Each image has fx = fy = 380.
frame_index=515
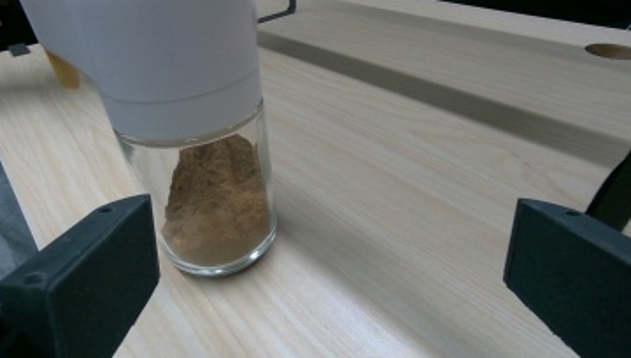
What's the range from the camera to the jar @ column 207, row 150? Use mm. 171 millimetres
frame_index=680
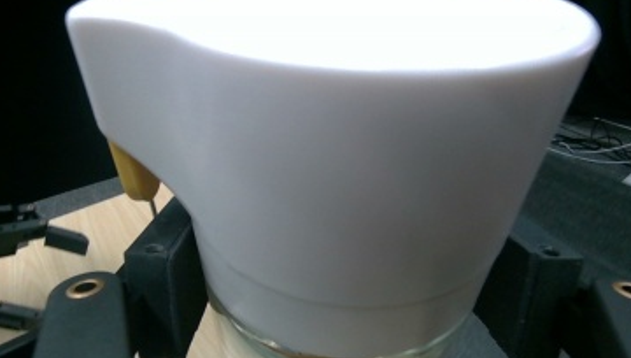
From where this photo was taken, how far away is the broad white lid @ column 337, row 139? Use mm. 47 millimetres
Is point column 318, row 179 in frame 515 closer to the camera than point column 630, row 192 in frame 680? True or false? true
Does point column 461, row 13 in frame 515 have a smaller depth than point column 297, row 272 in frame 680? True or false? false
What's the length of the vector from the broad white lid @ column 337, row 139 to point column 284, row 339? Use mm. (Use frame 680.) 44 millimetres
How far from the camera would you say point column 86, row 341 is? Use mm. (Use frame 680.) 54 millimetres
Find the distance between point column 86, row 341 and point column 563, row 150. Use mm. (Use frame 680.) 2260 millimetres
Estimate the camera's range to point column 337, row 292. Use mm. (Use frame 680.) 63 millimetres
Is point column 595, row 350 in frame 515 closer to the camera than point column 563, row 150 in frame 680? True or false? true
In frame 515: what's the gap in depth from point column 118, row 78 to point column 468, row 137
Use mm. 184 millimetres
